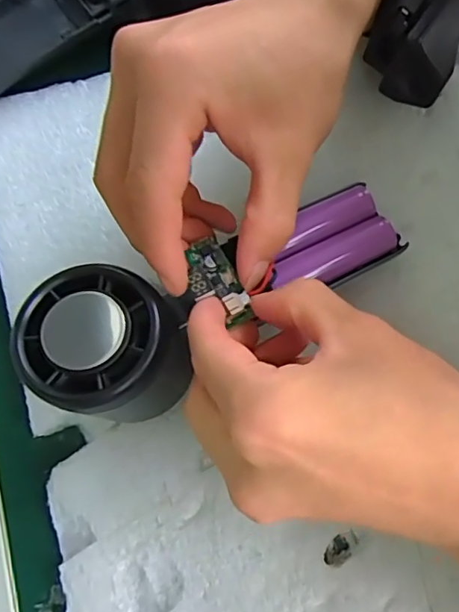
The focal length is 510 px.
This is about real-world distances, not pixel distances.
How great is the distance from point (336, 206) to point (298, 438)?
13.2cm

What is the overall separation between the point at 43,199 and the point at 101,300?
0.104 m

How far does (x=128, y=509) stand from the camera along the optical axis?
0.233 m

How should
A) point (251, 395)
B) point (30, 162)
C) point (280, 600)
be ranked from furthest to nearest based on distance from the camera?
point (30, 162)
point (280, 600)
point (251, 395)

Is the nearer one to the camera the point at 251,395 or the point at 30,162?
the point at 251,395

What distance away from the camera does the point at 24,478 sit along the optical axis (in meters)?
0.256

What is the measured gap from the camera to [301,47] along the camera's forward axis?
0.616 ft

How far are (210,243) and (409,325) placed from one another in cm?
10.0

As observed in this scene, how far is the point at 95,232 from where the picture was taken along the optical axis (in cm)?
27.3

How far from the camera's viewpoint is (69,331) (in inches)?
7.93

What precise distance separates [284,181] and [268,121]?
0.022 m

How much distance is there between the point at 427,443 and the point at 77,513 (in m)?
0.164

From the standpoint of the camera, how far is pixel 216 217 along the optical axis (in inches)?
9.26

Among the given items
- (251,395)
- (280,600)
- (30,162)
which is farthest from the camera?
(30,162)

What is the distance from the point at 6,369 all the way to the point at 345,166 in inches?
7.71

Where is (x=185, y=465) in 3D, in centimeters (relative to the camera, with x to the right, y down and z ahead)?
(-1.6, 7.3, 23.6)

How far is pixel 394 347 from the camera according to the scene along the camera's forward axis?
0.159 meters

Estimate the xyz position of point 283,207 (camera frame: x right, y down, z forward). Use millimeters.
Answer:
(23, -37, 196)

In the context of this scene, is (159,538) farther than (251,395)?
Yes

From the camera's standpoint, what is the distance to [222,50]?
0.176m

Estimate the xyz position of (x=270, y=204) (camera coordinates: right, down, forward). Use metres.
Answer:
(0.018, -0.038, 0.195)

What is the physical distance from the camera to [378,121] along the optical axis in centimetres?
27.3
